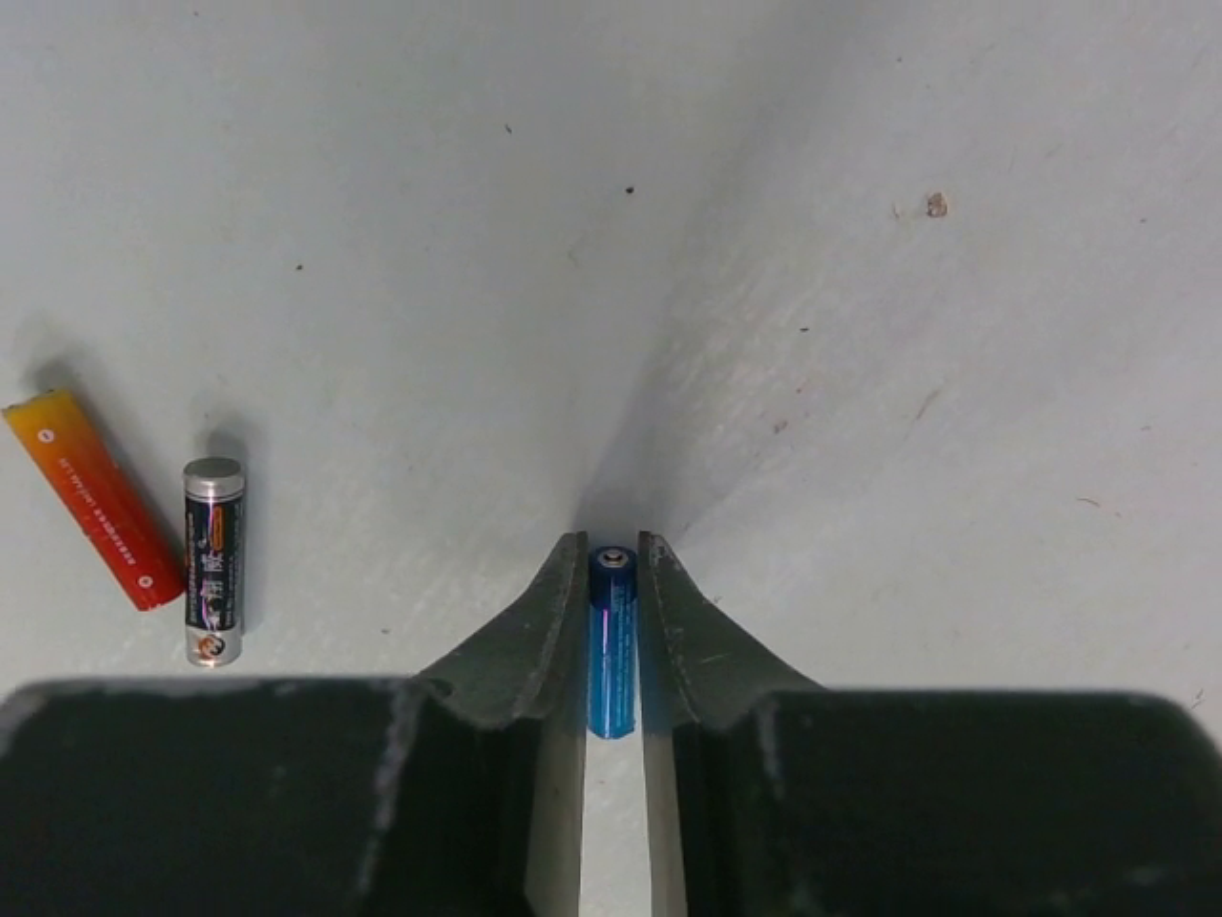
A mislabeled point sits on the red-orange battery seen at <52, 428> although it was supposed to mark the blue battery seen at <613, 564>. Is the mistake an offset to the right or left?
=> Left
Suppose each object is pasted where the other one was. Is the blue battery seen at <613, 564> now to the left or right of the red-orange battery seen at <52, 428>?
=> Left
